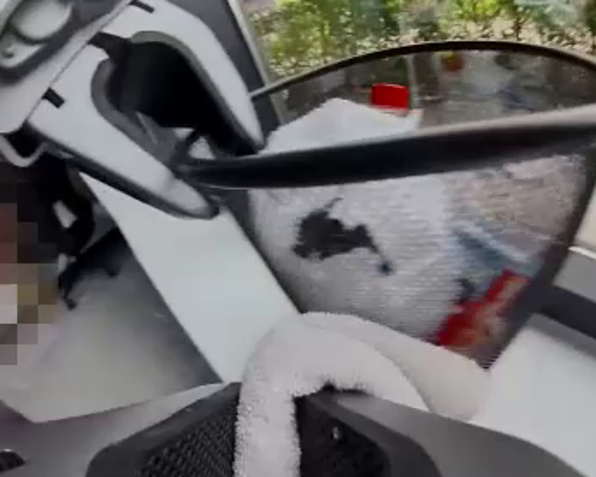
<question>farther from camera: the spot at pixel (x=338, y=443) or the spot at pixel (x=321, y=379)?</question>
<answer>The spot at pixel (x=321, y=379)</answer>
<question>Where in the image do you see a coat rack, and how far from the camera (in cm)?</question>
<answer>I don't see any coat rack in this image.</answer>
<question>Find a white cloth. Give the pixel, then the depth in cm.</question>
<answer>(x=269, y=417), 8.2 cm</answer>
